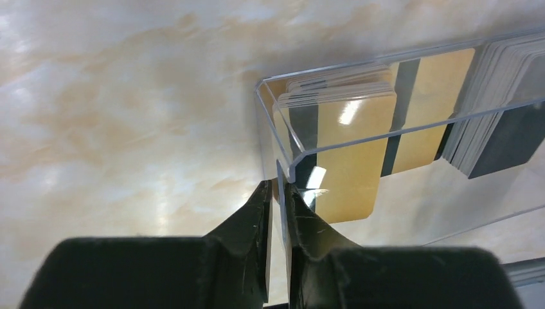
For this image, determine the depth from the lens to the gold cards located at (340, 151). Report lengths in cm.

about 14.9 cm

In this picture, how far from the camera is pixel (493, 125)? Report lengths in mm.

about 175 mm

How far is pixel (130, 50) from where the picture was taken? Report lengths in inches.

about 4.5 in

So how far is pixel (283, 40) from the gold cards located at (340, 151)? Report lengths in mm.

about 63 mm

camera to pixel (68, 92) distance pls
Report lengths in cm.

about 11.7 cm

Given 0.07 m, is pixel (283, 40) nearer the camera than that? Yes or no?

no

